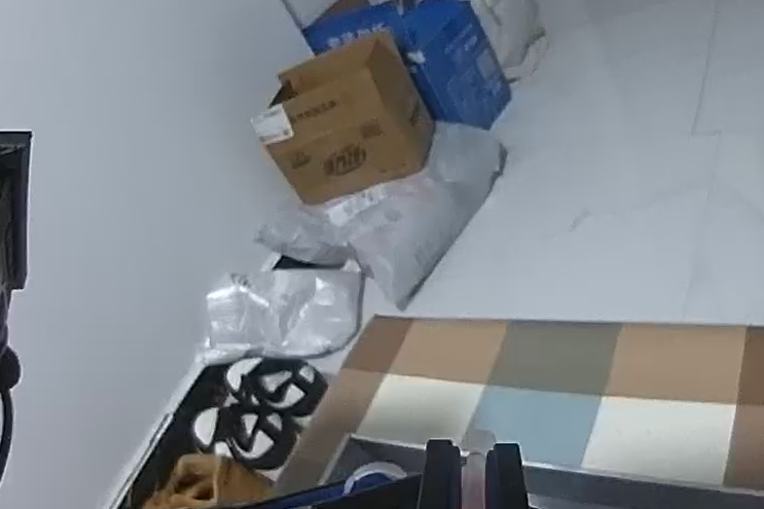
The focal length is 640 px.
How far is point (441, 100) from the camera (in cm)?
124.0
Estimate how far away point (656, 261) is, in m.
0.927
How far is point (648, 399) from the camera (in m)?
0.280
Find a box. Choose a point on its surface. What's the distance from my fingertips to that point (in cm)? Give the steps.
Where the fingertips would meet: pixel (479, 472), depth ≈ 12.9 cm
Box: pixel (344, 122), depth ≈ 105.8 cm
Ahead = object depth − fingertip depth = 105.8 − 12.9 = 92.9 cm
Right of the fingertips ≈ -22.5 cm
Down from the fingertips ≈ -33.9 cm
Distance = √(ahead² + right² + down²) = √(92.9² + (-22.5)² + (-33.9)²) = 101.4 cm
